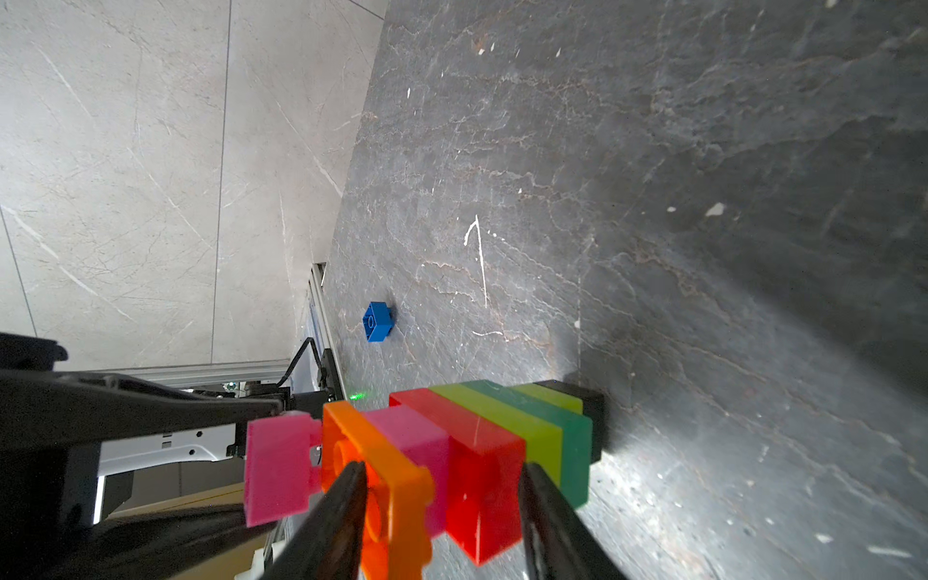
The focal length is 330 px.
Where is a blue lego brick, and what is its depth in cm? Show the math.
Position in the image: (378, 323)
Opposite edges: (374, 302), (382, 341)
Span in pixels = sqrt((382 - 374)**2 + (341 - 302)**2) = 40 px
Physical span ~ 4.3 cm
Distance = focal length * physical span / span in pixels = 330 * 4.3 / 40 = 35.5 cm
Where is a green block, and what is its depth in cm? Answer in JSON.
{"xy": [543, 436], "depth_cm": 12.3}
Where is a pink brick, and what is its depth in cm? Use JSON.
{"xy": [282, 476], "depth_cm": 12.3}
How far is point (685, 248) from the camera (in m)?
0.141
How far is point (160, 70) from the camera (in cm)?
44.1
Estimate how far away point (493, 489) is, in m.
0.110
